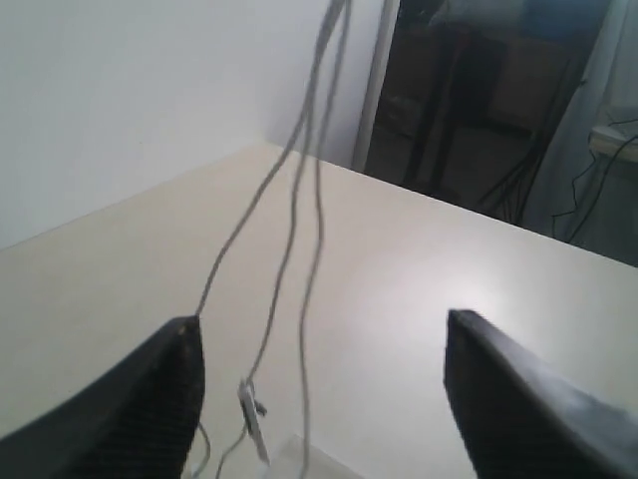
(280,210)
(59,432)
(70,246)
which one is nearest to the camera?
(59,432)

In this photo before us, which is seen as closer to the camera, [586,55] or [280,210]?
[280,210]

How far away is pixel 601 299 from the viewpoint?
66.2cm

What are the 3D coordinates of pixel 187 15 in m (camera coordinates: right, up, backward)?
(-0.179, 0.279, -0.684)

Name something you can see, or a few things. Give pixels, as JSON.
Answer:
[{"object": "cable", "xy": [293, 220]}]

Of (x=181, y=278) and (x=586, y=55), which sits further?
(x=586, y=55)

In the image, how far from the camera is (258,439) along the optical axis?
0.399 meters

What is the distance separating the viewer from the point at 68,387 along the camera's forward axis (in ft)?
1.369

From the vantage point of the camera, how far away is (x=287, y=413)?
0.424 meters

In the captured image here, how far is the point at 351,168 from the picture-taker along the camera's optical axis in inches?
56.36

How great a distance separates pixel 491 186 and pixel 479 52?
2.303 ft

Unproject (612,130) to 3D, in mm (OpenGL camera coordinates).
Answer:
(871, 257, -1463)

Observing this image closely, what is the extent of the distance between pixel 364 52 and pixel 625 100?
106.5 centimetres

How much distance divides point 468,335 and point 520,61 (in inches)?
102.50

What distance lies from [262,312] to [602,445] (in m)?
0.485

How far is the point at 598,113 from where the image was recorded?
1683 mm

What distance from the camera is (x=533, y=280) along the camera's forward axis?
2.230 ft

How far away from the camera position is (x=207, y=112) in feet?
2.619
